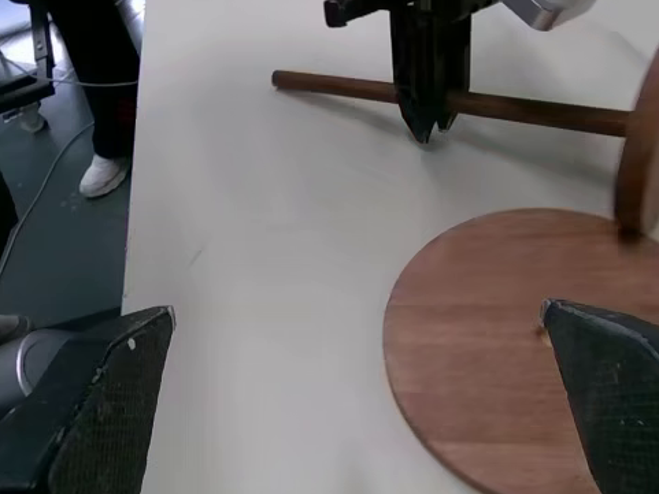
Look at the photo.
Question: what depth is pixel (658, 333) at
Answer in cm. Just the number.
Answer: 7.8

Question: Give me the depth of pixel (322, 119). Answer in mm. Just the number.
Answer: 362

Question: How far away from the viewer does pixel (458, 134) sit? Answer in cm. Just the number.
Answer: 33.4

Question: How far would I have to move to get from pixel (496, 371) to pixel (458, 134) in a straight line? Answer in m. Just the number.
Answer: 0.161

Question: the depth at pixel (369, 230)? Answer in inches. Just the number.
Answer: 11.8

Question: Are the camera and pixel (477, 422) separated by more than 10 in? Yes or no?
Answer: No.

